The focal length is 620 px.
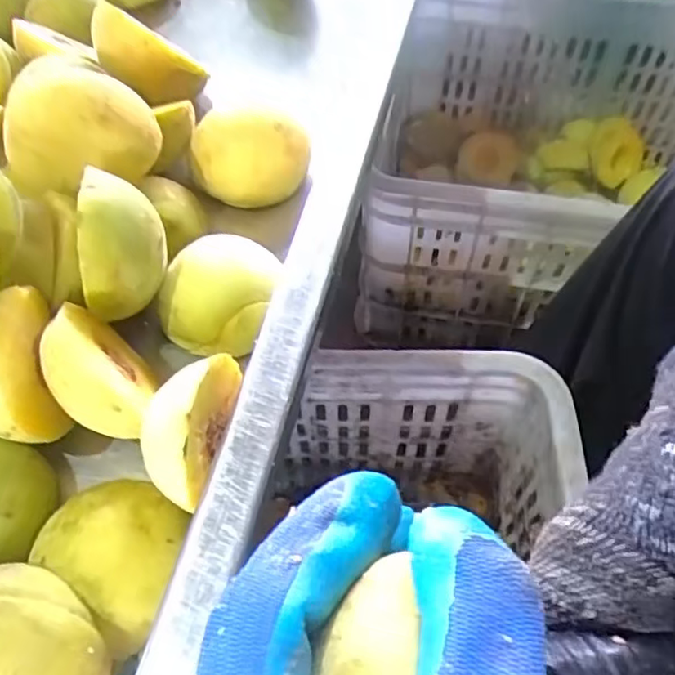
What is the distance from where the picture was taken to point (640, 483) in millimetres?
149

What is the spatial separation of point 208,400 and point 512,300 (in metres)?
0.49

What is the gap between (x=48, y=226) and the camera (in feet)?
0.90

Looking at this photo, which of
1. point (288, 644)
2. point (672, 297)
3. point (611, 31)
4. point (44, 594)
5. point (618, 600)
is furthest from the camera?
point (611, 31)

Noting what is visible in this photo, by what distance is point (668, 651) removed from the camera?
13.7 cm

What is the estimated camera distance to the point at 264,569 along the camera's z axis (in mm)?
128

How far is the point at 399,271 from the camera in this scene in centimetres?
63.7

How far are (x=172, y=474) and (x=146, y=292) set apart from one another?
0.288 feet

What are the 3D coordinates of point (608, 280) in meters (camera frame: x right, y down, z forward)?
(0.172, -0.036, 0.395)

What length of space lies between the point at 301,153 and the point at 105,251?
0.13 meters

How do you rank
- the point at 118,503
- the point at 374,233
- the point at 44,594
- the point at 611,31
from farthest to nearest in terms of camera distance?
the point at 611,31 → the point at 374,233 → the point at 118,503 → the point at 44,594

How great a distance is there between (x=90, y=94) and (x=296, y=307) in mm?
138

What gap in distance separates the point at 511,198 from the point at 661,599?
0.43 meters

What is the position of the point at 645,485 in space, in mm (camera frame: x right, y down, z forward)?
(73, 35, 148)

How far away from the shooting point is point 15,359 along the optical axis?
23.9 cm

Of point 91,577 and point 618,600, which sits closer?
point 618,600

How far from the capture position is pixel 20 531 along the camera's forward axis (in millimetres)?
234

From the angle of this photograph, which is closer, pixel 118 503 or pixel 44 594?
pixel 44 594

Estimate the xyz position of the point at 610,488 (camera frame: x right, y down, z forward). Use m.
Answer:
(0.068, 0.037, 0.155)

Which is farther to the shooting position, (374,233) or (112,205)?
(374,233)

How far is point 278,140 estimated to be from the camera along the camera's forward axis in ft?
1.08

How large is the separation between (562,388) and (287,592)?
34.8cm

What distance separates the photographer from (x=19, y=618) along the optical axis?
19.7 centimetres
